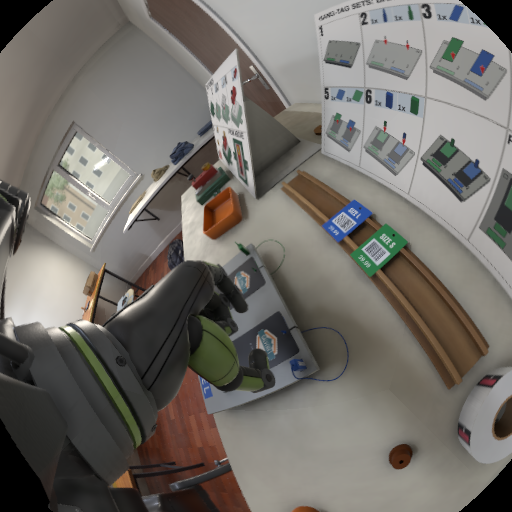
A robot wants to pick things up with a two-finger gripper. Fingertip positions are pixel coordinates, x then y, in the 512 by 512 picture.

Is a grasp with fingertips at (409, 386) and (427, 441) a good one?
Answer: No

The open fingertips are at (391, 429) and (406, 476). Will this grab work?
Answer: Yes

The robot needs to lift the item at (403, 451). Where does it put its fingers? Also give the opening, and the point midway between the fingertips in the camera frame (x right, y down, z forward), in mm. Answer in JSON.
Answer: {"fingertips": [[378, 460], [422, 445]], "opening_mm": 45, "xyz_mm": [135, 185, 77]}

